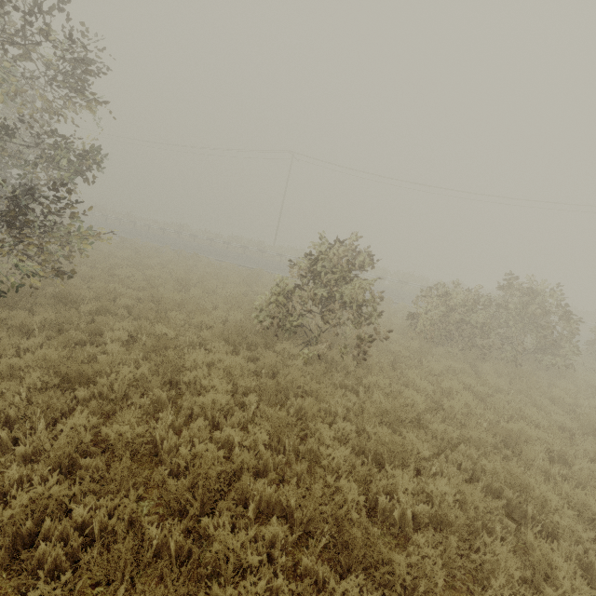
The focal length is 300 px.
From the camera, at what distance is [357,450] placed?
5.22 metres

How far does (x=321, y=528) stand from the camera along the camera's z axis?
3646mm

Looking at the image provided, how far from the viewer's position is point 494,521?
4.21 m

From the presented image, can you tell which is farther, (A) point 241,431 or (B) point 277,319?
(B) point 277,319

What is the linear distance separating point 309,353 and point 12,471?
595 centimetres

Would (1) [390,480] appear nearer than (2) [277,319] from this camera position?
Yes

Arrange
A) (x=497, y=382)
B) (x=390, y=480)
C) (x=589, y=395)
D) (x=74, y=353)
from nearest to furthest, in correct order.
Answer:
1. (x=390, y=480)
2. (x=74, y=353)
3. (x=497, y=382)
4. (x=589, y=395)

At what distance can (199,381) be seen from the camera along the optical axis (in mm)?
5793

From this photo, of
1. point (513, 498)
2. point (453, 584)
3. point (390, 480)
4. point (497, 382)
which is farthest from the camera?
point (497, 382)

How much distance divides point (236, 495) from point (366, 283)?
247 inches

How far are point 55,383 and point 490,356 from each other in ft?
42.9

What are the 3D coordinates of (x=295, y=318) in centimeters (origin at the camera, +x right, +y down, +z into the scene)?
(-7, 59, 871)

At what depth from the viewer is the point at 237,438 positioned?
15.2 ft

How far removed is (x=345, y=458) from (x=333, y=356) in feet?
11.9

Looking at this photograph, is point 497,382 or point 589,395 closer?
point 497,382

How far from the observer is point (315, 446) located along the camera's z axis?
16.5ft

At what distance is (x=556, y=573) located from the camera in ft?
11.0

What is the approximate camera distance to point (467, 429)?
623cm

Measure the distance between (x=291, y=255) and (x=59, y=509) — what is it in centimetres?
2989

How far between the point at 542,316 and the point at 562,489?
9695 mm

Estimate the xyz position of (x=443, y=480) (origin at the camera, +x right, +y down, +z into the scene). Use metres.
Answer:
(2.15, 2.69, 4.41)

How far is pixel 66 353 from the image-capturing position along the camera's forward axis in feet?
19.0
